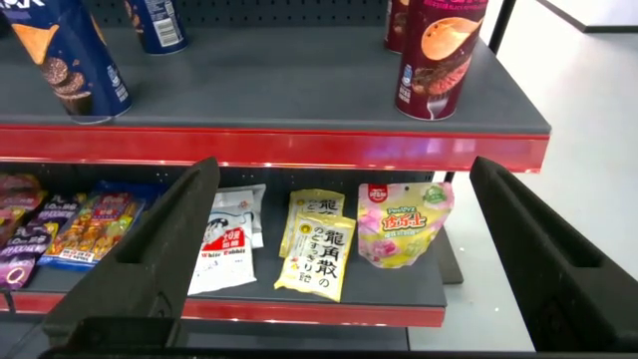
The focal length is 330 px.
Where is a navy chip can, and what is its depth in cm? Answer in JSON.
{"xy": [56, 30], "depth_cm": 28.6}
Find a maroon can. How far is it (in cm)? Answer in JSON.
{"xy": [395, 30], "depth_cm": 44.7}
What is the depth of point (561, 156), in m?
1.888
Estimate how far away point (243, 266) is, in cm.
68.5
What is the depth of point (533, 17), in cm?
308.8
